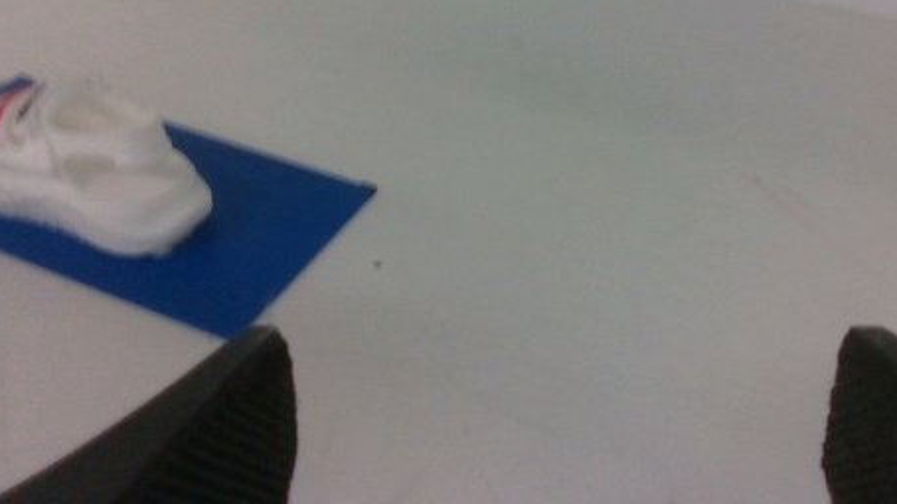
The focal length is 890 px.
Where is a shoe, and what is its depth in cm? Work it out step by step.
Location: (60, 159)
Edge pixels: (56, 226), (102, 85)
Size in pixels = √((102 − 56)² + (226 − 85)²) = 148 px
Real size ≈ 5.8 cm
Depth = focal length × real size / size in pixels = 890 × 5.8 / 148 = 34.9 cm
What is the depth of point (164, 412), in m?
0.089
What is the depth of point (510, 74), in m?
0.491
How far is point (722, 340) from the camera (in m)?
0.338
